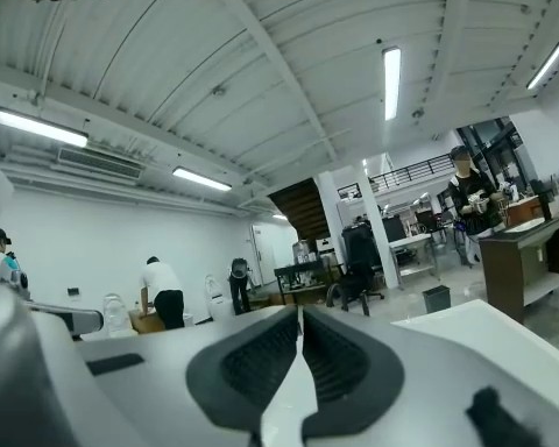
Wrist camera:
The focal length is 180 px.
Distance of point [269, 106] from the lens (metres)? 2.069 metres
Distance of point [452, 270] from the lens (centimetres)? 225.9 centimetres
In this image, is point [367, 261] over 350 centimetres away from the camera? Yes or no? No
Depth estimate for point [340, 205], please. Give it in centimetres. 504.9 centimetres
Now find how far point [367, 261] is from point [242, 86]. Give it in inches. 113.7 inches
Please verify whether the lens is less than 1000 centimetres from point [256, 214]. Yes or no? Yes
